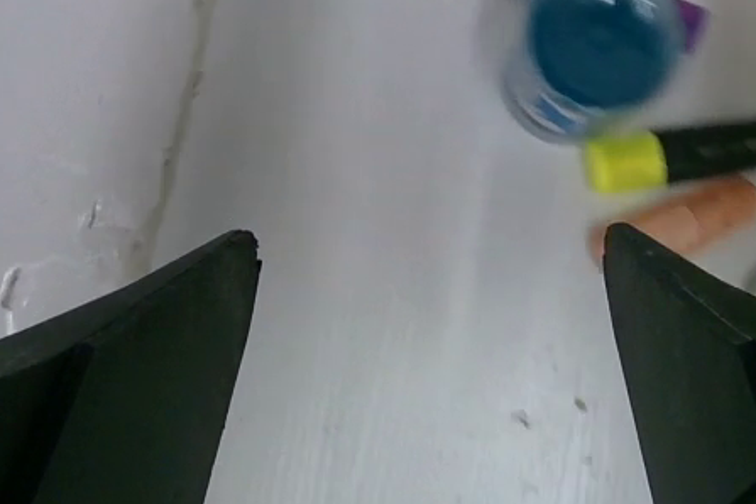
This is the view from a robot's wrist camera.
When laying out callouts, which side of the blue jar, left or right, is nearer the gripper?
Left
If the blue jar were shoved to the left across the picture, would it head toward the edge or the middle?
The middle
